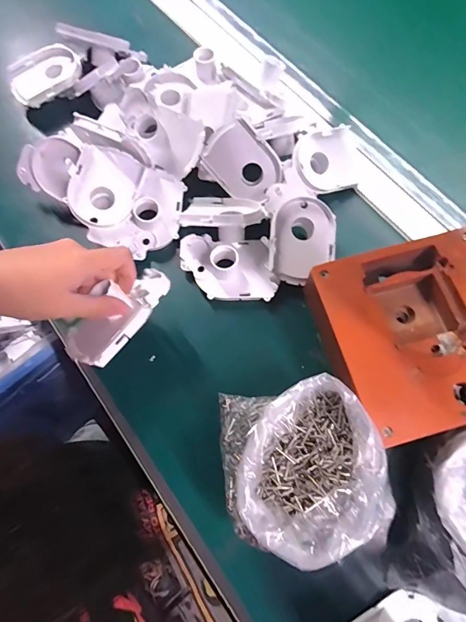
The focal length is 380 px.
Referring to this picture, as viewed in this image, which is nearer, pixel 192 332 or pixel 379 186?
pixel 192 332

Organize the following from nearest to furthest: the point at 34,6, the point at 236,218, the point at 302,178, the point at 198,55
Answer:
the point at 236,218 → the point at 302,178 → the point at 198,55 → the point at 34,6

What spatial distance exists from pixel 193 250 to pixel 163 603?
12.02 inches

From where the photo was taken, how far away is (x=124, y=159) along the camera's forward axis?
0.392 meters

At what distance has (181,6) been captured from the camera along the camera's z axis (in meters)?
0.747

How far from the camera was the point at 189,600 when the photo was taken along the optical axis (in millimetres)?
307

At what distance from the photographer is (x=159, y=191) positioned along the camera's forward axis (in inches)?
16.08

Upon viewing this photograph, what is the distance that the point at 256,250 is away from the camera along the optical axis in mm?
395

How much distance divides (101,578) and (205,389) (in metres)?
0.191

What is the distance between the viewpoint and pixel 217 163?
16.10 inches

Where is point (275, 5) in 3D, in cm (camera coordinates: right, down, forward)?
(15.1, -109.9, 137.2)

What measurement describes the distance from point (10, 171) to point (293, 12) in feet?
4.540

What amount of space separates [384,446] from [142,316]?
214 mm

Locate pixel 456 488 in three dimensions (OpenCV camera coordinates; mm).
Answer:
(163, 129, 277)

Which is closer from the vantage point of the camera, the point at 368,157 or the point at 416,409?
the point at 416,409

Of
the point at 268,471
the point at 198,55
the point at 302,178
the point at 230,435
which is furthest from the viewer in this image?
the point at 198,55

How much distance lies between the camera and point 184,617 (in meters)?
0.291

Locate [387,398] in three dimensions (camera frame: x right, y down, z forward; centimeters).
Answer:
(11.6, 6.6, 28.6)

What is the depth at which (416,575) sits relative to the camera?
0.934 feet

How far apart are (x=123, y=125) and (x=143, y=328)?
22.7 centimetres

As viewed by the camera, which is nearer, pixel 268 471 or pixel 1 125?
pixel 268 471

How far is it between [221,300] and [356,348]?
142mm

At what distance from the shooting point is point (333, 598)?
312 mm
